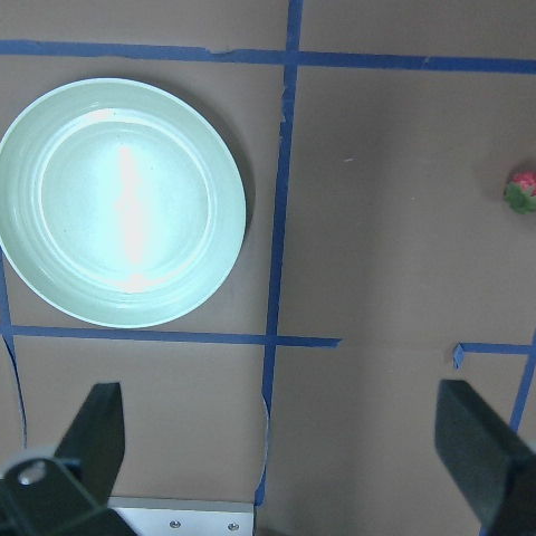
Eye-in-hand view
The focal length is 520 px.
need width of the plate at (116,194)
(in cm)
My estimate is 19.6 centimetres.
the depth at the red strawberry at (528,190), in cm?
39.0 centimetres.
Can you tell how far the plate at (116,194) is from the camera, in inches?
The plate at (116,194) sits about 16.4 inches away.
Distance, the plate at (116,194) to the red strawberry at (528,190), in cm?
That's roughly 31.6 centimetres.
